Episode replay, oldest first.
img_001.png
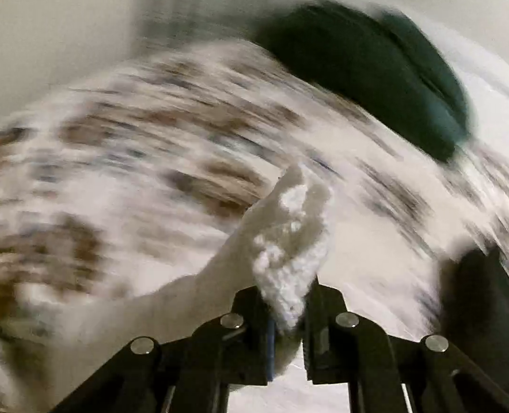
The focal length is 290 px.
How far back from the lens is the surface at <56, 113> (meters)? 0.520 metres
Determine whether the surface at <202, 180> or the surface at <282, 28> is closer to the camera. the surface at <202, 180>
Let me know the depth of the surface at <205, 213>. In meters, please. 0.452 metres
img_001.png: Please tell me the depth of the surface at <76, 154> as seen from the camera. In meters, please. 0.460 metres
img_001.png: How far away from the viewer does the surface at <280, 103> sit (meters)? 0.778 metres
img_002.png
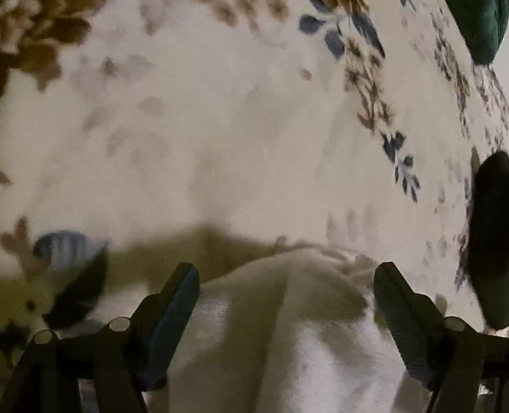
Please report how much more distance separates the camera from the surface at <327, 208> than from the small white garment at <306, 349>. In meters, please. 0.092 metres
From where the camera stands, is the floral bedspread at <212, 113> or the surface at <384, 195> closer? the floral bedspread at <212, 113>
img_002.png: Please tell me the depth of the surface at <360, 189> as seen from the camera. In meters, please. 0.224 metres
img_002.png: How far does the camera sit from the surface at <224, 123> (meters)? 0.163 metres
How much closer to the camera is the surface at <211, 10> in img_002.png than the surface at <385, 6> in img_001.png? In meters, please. 0.959 metres
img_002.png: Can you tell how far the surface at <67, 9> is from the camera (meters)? 0.110 metres
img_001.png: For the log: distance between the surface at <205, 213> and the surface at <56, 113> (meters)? 0.441 metres
